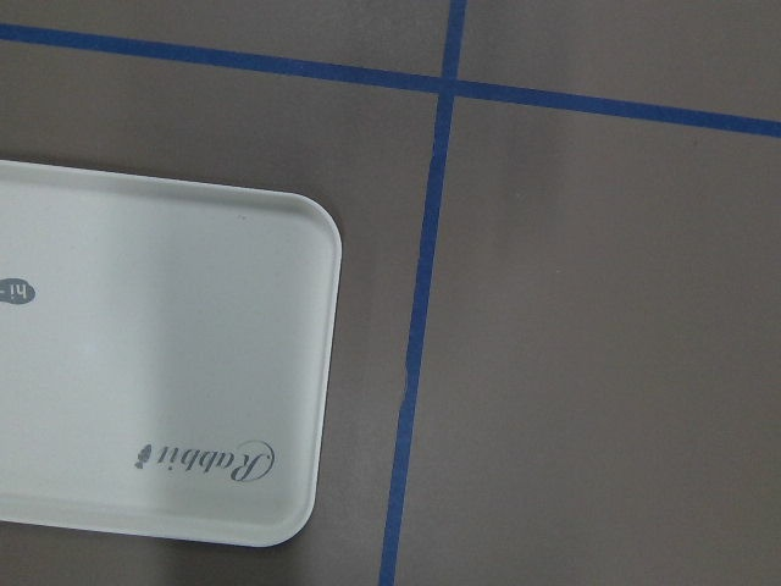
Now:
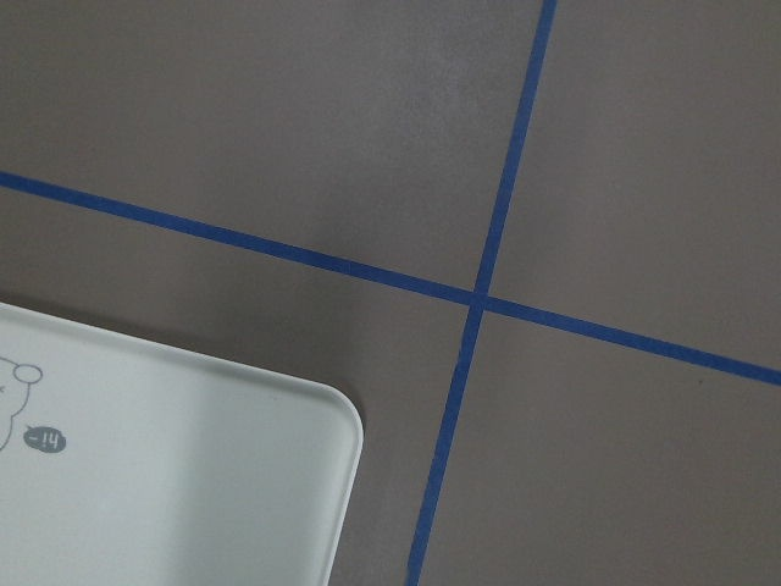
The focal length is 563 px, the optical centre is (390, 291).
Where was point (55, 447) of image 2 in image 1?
[24, 297]
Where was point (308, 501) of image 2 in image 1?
[294, 318]
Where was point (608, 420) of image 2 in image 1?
[599, 197]
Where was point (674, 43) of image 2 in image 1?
out of view
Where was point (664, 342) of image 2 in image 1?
[653, 106]
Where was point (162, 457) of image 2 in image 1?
[137, 293]
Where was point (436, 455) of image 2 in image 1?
[421, 256]
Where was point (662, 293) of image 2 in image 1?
[647, 52]
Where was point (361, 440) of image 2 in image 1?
[340, 247]
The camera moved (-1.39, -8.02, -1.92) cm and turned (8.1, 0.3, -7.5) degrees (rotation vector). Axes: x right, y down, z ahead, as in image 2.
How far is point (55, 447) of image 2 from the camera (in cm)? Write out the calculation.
Match in image 1: (24, 297)
Lens distortion: small
Without the rotation = (24, 297) rotated by (-8.1, -0.3, 7.5) degrees = (15, 328)
Disparity in y = 328 - 447 = -119 px
Pixels from centre = 328 - 291 = 37 px
Depth = (focal length * move down - pixels from centre * move ahead) / disparity = (563 * (-8.02) - 37 * (-1.92)) / (-119) = (-4515.26 - (-71.04)) / (-119) = -4444.22 / (-119) = 37.3 cm
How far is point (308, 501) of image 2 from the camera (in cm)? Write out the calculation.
Match in image 1: (294, 318)
Lens distortion: small
Without the rotation = (294, 318) rotated by (-8.1, -0.3, 7.5) degrees = (281, 385)
Disparity in y = 385 - 501 = -116 px
Pixels from centre = 385 - 291 = 94 px
Depth = (focal length * move down - pixels from centre * move ahead) / disparity = (563 * (-8.02) - 94 * (-1.92)) / (-116) = (-4515.26 - (-180.48)) / (-116) = -4334.78 / (-116) = 37.4 cm
